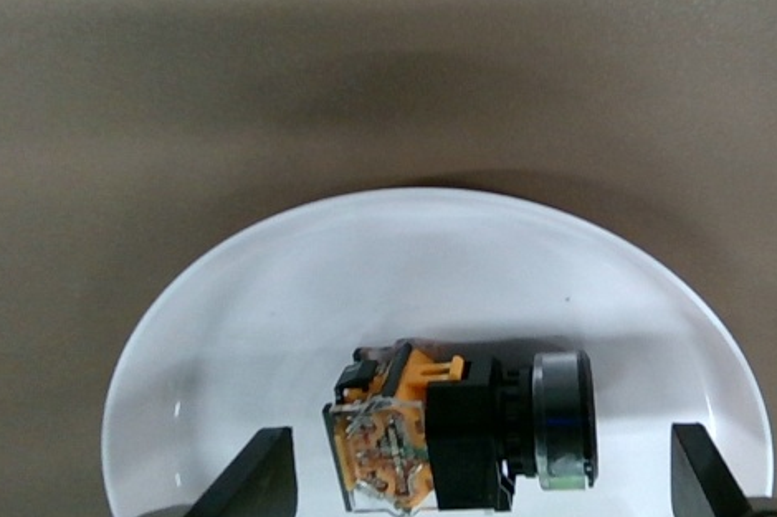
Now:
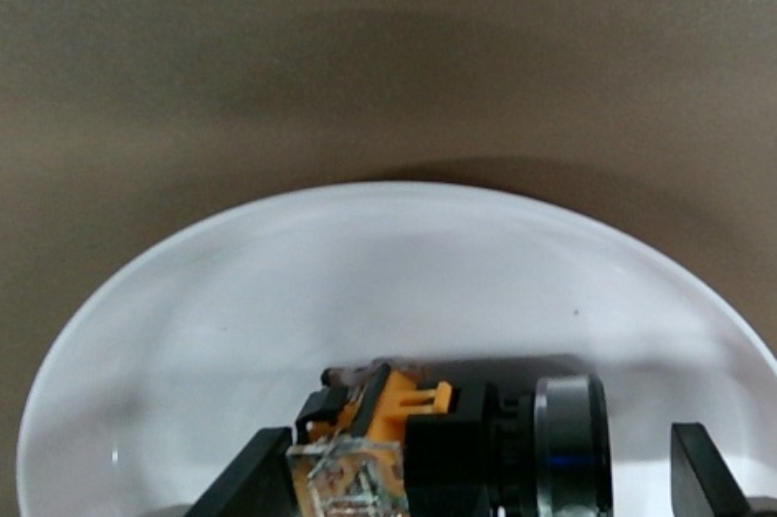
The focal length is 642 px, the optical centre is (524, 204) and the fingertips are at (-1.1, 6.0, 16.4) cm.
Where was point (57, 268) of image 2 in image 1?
[135, 263]
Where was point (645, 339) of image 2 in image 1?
[625, 321]
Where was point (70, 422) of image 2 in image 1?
[144, 388]
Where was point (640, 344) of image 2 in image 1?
[621, 325]
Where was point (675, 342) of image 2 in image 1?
[650, 324]
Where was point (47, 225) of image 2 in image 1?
[130, 226]
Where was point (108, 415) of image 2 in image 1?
[175, 383]
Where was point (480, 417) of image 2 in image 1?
[488, 383]
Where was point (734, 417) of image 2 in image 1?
[699, 384]
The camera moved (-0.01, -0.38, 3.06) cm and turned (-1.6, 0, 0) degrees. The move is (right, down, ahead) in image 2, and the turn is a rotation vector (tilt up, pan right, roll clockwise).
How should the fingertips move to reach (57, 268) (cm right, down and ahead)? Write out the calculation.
Same point in image 1: (135, 263)
Lens distortion: small
With the camera's turn undone = (135, 263) rotated by (1.6, 0, 0) degrees = (136, 245)
Disparity in x = 136 - 57 = 79 px
Pixels from centre = 136 - 524 = -388 px
Depth = (focal length · move right - pixels from centre · move ahead) / disparity = (642 · (-0.01) - (-388) · 3.06) / 79 = (-6.42 - (-1187.28)) / 79 = 1180.86 / 79 = 14.9 cm
Right of the camera ≈ -11.0 cm
Down from the camera ≈ 1.5 cm
From the fingertips = (right, down, depth) - fingertips = (-11.0, 1.5, 14.9) - (-1.1, 6.0, 16.4) = (-9.9, -4.5, -1.5) cm
Would the fingertips close on that exact spot? no
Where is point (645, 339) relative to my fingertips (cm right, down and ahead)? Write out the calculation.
Same point in image 1: (625, 321)
Lens distortion: small
With the camera's turn undone = (625, 321) rotated by (1.6, 0, 0) degrees = (625, 303)
Disparity in y = 303 - 339 = -36 px
Pixels from centre = 303 - 204 = 99 px
Depth = (focal length · move down - pixels from centre · move ahead) / disparity = (642 · (-0.38) - 99 · 3.06) / (-36) = (-243.96 - 302.94) / (-36) = -546.9 / (-36) = 15.2 cm
Right of the camera = (x - centre x) · depth / focal length = (645 - 524) · 15.2 / 642 = 2.9 cm
Down from the camera = (y - centre y) · depth / focal length = (339 - 204) · 15.2 / 642 = 3.2 cm
From the fingertips = (right, down, depth) - fingertips = (2.9, 3.2, 15.2) - (-1.1, 6.0, 16.4) = (4.0, -2.8, -1.2) cm
Would the fingertips close on that exact spot? no
